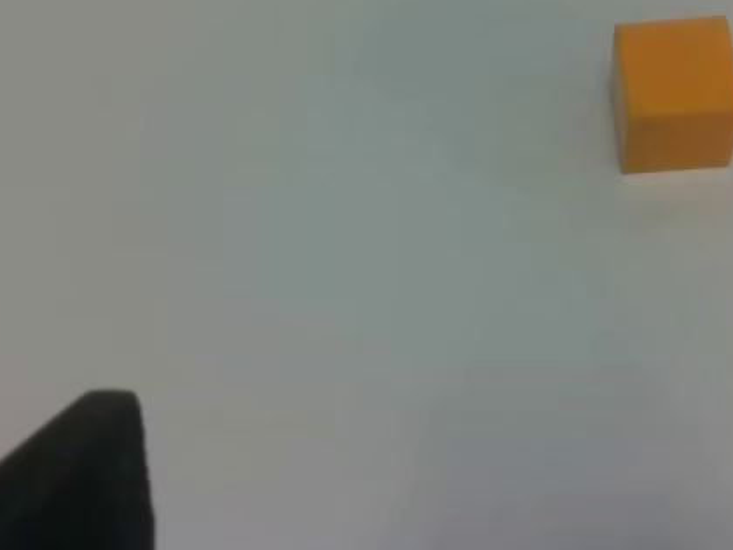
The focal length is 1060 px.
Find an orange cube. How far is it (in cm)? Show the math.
Pixel: (678, 91)
Opposite edges: (671, 19), (684, 170)
Size in pixels = sqrt((684 - 671)**2 + (170 - 19)**2) = 152 px
Real size ~ 5.5 cm
Distance from the camera = focal length * real size / size in pixels = 1060 * 5.5 / 152 = 38.4 cm
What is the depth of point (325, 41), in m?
0.440
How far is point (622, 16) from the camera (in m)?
0.432
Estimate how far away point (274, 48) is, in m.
0.440
